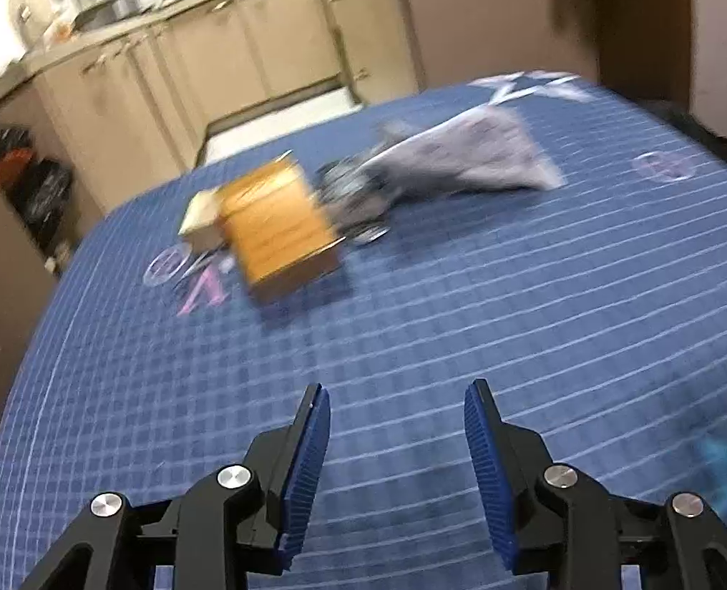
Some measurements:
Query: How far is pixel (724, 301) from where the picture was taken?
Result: approx. 16.2 centimeters
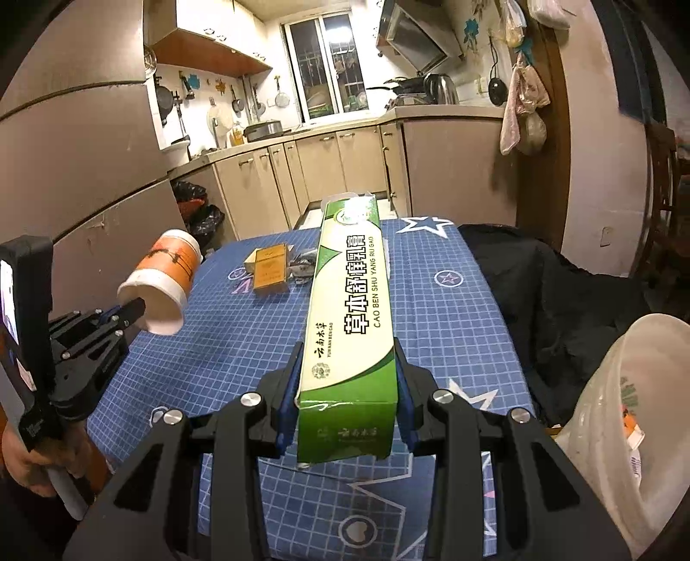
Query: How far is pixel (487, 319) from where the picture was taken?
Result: approx. 27.2 centimeters
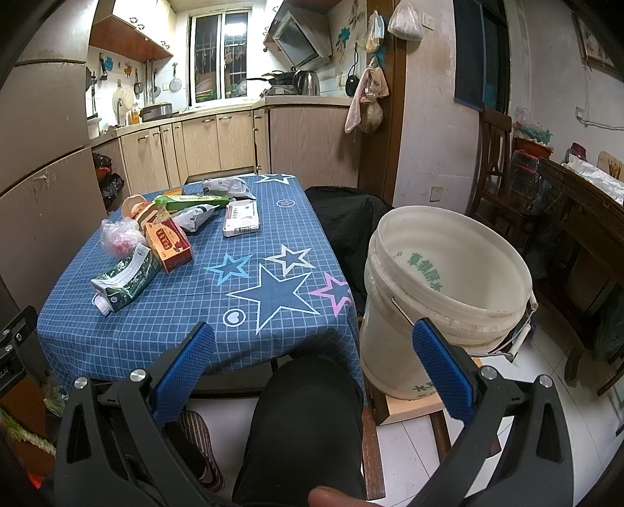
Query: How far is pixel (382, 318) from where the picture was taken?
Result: approx. 27.9 centimeters
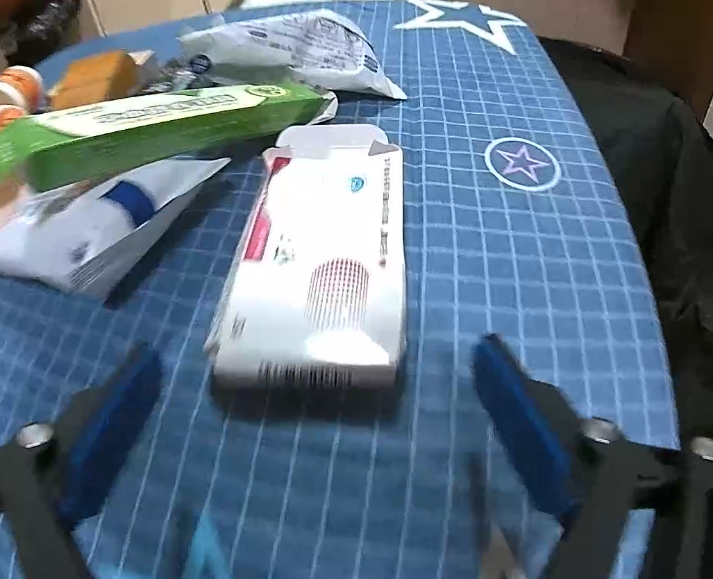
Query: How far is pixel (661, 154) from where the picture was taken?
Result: approx. 49.2 centimeters
